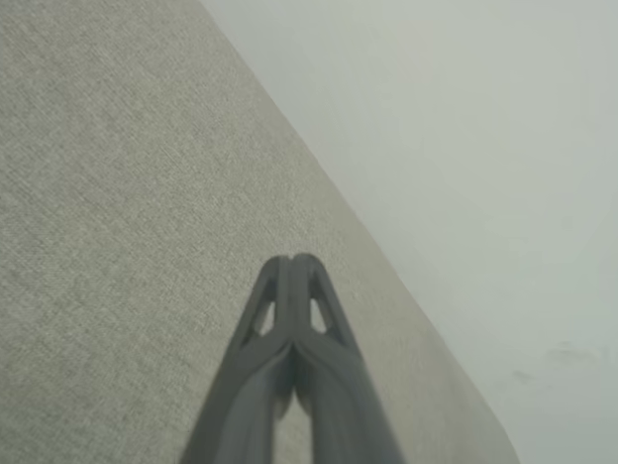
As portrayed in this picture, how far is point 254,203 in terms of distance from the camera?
0.31m

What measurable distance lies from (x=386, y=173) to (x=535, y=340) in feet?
1.40

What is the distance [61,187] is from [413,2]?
0.49m

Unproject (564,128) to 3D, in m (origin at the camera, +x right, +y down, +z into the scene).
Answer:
(0.329, -0.134, 0.621)

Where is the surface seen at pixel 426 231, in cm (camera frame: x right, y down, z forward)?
(17.8, -0.1, 73.9)

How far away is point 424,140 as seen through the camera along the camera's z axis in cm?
65.4

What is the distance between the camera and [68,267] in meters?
0.18

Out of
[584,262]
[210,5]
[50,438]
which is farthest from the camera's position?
[584,262]

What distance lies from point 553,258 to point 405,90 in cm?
35.6

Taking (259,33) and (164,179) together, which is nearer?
(164,179)

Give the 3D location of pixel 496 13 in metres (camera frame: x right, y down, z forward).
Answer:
(0.215, -0.252, 0.553)

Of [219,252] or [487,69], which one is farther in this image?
[487,69]

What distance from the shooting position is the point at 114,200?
216mm

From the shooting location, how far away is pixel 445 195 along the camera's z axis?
0.70 metres

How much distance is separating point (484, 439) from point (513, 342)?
1.296 feet

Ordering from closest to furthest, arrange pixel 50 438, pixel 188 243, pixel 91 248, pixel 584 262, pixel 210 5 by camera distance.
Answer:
pixel 50 438
pixel 91 248
pixel 188 243
pixel 210 5
pixel 584 262

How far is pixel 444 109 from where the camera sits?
62.6 centimetres

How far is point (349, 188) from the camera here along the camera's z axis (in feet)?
2.33

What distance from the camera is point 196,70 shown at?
329 mm

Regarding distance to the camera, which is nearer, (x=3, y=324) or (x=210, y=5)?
(x=3, y=324)

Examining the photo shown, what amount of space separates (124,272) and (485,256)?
651mm

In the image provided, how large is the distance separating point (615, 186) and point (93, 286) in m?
0.69

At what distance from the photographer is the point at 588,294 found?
2.532 ft
